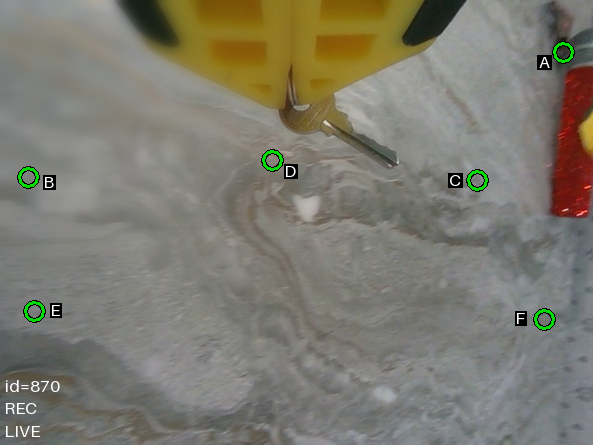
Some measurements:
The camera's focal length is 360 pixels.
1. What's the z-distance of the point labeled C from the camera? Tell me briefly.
Its depth is about 14.3 inches.
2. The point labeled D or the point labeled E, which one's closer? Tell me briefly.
The point labeled E sits closer.
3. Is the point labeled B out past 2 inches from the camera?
yep
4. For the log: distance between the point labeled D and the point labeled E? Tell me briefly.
Somewhere around 5.5 inches.
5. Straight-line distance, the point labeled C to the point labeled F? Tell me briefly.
Just about 11.0 inches.
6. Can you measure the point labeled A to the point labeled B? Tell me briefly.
Around 22.6 inches, point to point.
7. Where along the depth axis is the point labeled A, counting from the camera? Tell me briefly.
The depth is 17.7 inches.
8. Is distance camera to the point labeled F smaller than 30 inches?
yep
